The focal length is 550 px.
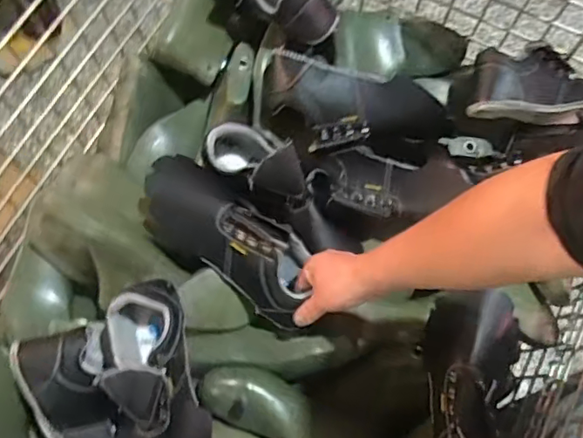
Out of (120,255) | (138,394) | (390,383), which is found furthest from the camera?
(390,383)

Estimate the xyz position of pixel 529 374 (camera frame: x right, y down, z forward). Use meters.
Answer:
(0.374, 0.244, 0.869)

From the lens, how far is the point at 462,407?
673 millimetres

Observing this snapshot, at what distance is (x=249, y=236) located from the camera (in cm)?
69.1

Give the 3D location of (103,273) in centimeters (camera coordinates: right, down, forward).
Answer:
(-25.7, 7.4, 74.7)

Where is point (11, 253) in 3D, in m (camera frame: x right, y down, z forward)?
(-0.440, 0.054, 0.856)

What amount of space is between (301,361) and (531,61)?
559mm

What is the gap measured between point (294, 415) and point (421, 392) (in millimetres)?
194

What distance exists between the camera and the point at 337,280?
2.064 ft

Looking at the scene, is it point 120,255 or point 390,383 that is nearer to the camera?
point 120,255

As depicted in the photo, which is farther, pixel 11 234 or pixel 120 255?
pixel 11 234

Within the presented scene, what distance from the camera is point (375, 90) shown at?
782mm

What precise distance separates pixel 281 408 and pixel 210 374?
0.110 meters

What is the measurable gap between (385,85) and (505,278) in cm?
39.6

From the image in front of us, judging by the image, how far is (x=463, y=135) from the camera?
86.8cm

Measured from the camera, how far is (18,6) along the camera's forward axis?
4.528ft

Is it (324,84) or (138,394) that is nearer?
(138,394)

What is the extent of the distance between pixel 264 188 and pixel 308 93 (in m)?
0.152

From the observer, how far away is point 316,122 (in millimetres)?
804

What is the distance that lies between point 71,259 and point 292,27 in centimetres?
48.4

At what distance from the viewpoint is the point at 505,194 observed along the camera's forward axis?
1.446 ft

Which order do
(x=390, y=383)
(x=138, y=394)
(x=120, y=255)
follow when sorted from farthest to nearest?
(x=390, y=383) > (x=120, y=255) > (x=138, y=394)

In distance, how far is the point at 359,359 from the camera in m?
0.815
